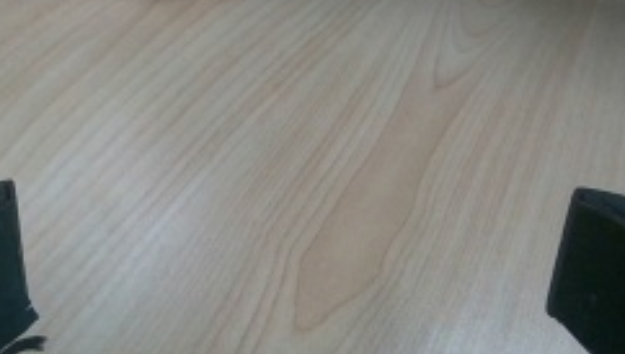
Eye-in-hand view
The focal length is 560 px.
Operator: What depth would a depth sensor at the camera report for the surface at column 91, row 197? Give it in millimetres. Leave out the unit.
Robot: 171
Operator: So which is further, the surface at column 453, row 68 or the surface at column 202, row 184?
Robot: surface at column 453, row 68
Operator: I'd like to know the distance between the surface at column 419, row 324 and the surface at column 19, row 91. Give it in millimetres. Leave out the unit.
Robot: 159
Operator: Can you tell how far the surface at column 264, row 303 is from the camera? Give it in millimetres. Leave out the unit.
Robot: 160
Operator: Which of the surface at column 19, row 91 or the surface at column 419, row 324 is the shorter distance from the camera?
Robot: surface at column 419, row 324
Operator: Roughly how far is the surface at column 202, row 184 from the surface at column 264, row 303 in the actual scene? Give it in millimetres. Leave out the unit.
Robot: 47
